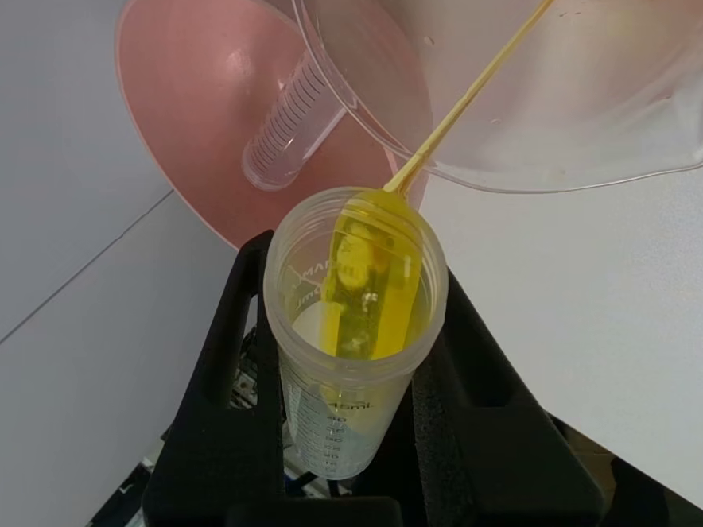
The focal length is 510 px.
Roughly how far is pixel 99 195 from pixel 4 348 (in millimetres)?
127

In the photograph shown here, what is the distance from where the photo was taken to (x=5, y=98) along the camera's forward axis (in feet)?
0.80

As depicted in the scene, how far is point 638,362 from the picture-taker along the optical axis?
292mm

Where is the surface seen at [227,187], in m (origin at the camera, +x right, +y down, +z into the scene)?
(-0.069, -0.042, 0.278)

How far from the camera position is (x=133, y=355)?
1.629 ft

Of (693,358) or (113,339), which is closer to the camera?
(693,358)

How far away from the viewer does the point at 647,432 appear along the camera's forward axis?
33.0 centimetres

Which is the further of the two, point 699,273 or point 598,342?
point 598,342

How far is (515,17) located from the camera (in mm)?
199

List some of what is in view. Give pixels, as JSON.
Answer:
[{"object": "empty clear tube", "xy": [289, 128]}]

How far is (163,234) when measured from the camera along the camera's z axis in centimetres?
44.4

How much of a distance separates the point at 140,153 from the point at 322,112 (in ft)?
0.67

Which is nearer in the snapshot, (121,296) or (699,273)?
(699,273)

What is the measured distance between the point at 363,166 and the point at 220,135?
79 mm

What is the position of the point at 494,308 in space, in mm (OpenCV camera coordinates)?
(87, 28, 328)

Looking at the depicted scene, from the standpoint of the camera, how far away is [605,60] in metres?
0.19

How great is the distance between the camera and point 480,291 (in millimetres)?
323

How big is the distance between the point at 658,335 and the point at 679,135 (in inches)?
8.10
